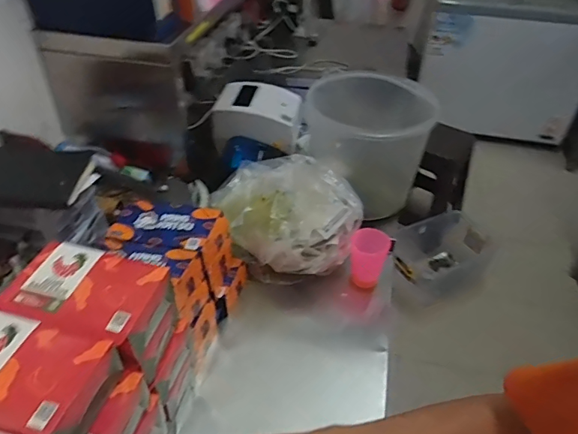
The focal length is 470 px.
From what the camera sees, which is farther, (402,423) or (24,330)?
(24,330)

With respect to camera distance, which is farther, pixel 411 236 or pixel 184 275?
pixel 411 236

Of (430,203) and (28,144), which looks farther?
(430,203)

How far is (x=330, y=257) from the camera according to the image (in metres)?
1.00

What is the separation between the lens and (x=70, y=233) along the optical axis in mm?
896

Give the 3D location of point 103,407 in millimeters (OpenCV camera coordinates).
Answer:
(-211, 217, 533)

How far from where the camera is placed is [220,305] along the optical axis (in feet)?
3.02

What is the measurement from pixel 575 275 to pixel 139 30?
2.05m

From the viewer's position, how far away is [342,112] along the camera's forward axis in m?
1.75

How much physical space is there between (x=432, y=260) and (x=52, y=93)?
5.591 ft

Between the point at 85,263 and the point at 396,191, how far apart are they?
841 mm

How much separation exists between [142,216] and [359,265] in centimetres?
45.2

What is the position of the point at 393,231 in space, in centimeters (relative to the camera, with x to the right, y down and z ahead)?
(45.8, 6.4, 206.0)

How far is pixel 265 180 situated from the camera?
1.08m

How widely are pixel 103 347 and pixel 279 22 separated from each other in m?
1.83

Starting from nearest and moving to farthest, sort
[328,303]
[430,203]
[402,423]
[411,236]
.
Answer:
[402,423], [328,303], [411,236], [430,203]

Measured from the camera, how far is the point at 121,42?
3.045ft

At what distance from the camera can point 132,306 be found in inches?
22.30

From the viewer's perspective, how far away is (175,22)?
0.96 metres

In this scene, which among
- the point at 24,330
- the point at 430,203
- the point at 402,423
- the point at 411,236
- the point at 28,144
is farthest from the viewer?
the point at 430,203

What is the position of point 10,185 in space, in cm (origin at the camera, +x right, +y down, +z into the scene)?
(-53.5, -6.0, 89.7)

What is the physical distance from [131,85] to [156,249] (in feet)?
1.37

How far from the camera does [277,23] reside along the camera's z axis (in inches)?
81.21
